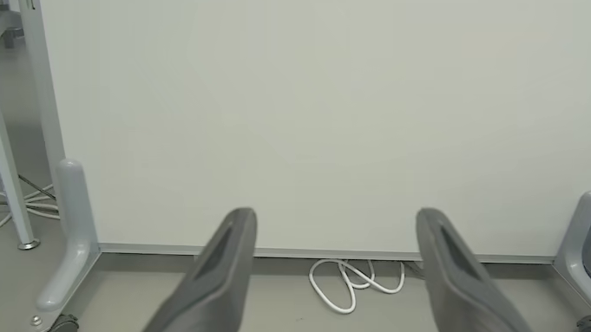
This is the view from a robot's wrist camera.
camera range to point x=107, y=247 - 32.1 inches
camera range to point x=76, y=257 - 30.1 inches
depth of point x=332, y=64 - 26.0 inches
